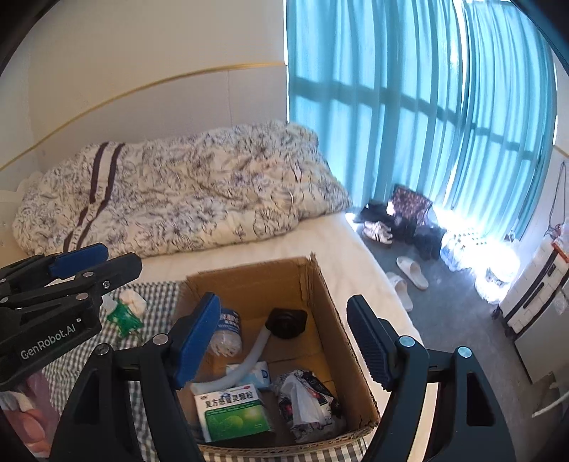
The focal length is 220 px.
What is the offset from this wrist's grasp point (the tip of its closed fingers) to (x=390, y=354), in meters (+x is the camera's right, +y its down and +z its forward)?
(0.041, 0.009, -0.058)

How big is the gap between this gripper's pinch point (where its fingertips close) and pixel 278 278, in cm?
24.5

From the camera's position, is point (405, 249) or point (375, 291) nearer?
point (375, 291)

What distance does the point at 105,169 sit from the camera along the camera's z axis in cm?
75.2

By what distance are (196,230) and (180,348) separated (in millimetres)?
569

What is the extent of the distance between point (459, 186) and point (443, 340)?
1.502 metres

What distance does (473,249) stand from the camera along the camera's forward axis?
1118mm

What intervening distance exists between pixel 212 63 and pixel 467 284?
2.177m

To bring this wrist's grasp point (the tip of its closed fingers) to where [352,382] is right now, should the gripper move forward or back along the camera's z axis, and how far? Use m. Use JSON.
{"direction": "forward", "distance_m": 0.086}

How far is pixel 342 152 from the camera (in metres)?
1.410

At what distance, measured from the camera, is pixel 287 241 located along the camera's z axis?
0.625 m

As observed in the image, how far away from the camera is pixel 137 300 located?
445 mm

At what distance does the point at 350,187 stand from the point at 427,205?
0.755 m

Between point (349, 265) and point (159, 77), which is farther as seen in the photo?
point (159, 77)

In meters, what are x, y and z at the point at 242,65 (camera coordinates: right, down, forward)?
(-0.230, -0.967, 0.925)

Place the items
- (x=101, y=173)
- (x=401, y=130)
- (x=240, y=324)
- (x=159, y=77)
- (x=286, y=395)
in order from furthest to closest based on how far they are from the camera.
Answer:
(x=401, y=130)
(x=159, y=77)
(x=101, y=173)
(x=240, y=324)
(x=286, y=395)

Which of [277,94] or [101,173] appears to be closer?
[101,173]

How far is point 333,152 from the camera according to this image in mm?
1407

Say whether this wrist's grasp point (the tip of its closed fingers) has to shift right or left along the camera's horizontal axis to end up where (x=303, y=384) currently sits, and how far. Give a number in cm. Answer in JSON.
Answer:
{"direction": "right", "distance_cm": 2.5}

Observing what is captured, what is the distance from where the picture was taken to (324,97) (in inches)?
45.61

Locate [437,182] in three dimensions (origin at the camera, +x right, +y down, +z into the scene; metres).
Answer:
(1.451, -0.538, 1.661)

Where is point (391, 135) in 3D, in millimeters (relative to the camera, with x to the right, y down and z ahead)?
(807, -779, 1384)

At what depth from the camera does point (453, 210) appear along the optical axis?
1.703 meters

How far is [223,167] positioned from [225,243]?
0.294 meters

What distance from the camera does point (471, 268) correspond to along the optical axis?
120.3 cm

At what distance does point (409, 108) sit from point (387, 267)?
1213mm

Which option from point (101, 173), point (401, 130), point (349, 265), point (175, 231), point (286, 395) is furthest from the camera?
point (401, 130)
